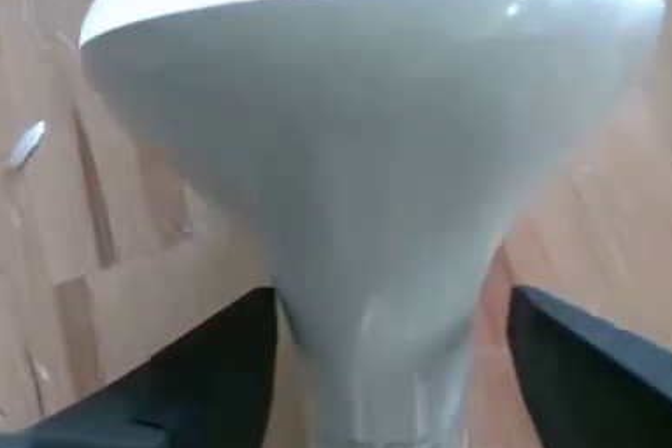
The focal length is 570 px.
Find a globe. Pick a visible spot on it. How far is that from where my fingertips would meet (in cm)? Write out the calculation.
Where the fingertips would meet: at (398, 310), depth ≈ 10.9 cm
Globe: at (369, 55), depth ≈ 6.1 cm
Forward = object depth - fingertip depth = 6.1 - 10.9 = -4.8 cm
Right of the fingertips ≈ -0.8 cm
Down from the fingertips ≈ -3.5 cm
Distance = √(forward² + right² + down²) = √((-4.8)² + (-0.8)² + (-3.5)²) = 6.0 cm
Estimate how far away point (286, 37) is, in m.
0.061
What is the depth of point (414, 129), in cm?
6.6
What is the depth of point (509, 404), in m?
0.129
